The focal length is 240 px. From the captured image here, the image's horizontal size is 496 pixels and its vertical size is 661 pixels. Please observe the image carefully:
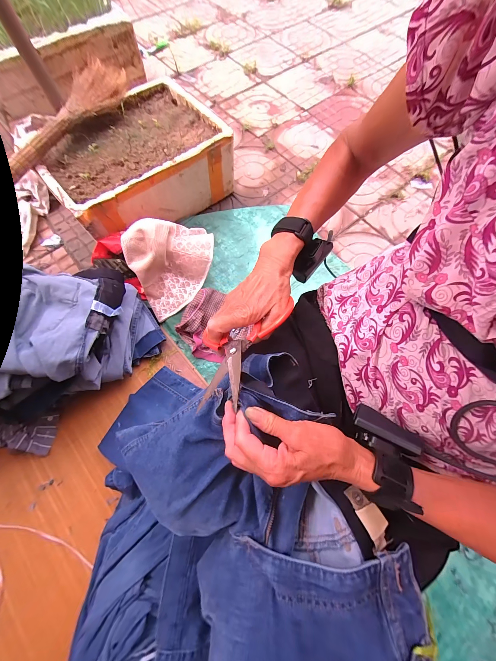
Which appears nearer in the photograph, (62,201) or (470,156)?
(470,156)

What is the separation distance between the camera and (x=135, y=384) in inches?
27.18

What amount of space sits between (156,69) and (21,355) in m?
1.667

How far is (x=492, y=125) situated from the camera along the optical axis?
16.2 cm

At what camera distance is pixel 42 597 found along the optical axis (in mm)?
530

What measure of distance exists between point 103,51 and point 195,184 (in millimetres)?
671

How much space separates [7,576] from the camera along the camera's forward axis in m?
0.549

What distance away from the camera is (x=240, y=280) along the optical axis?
2.637 feet

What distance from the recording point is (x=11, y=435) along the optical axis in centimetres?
62.7

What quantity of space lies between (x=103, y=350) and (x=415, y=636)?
71.4cm

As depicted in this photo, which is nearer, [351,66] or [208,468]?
[208,468]

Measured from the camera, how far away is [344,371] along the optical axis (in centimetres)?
31.8

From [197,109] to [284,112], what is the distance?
50.7cm

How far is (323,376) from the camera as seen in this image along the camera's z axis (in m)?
0.328

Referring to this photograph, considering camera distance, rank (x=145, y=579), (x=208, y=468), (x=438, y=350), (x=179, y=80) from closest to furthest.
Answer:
1. (x=438, y=350)
2. (x=208, y=468)
3. (x=145, y=579)
4. (x=179, y=80)

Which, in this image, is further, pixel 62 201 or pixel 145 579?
pixel 62 201

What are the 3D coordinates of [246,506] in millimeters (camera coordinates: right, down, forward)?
(-2, 202, 272)

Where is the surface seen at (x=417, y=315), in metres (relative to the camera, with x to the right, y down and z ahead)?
(0.185, -0.016, 0.259)

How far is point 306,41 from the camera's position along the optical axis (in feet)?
4.115

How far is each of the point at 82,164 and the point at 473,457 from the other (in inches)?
44.55

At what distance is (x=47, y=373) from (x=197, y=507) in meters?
0.434

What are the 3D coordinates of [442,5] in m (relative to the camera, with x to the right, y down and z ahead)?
(0.140, -0.233, 0.169)

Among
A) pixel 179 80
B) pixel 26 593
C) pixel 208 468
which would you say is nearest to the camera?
pixel 208 468
